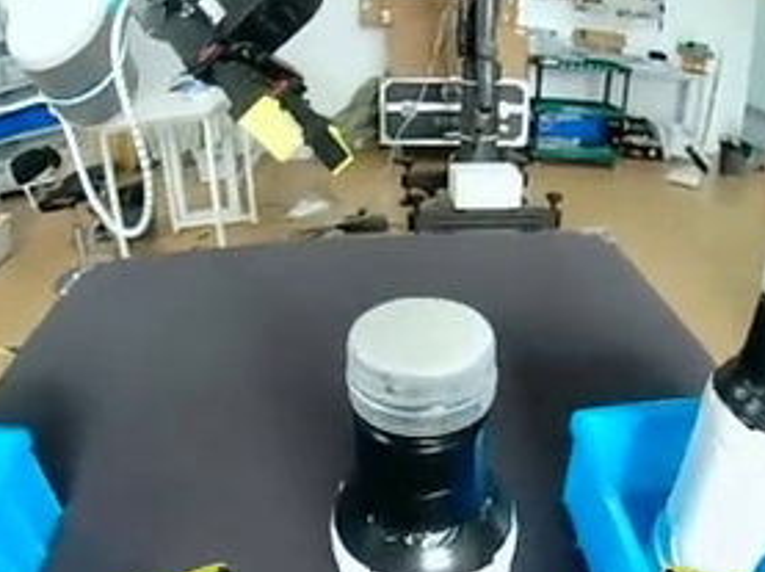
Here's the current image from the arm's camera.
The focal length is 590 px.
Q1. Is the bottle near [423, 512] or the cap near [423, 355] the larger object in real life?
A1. the bottle

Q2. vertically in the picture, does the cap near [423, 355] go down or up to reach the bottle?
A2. down

